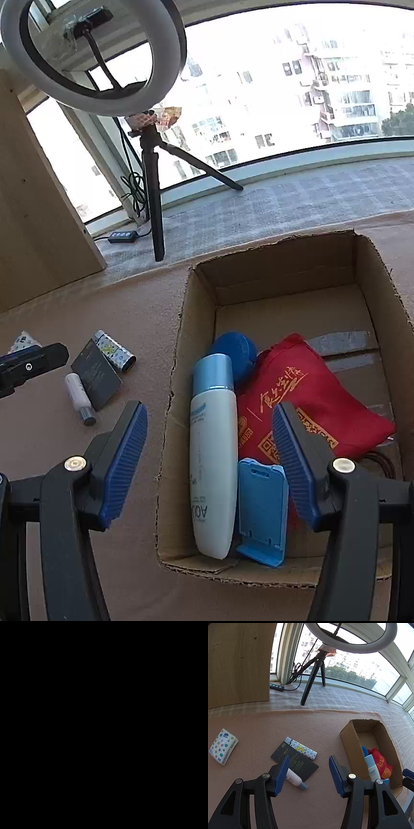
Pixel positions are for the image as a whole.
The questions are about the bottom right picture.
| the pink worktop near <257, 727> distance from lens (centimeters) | 23 |
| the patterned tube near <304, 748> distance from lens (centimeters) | 22 |
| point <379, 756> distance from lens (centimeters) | 22 |
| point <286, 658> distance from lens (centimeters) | 28 |
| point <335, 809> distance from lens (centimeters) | 16 |
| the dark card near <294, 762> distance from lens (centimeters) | 20 |
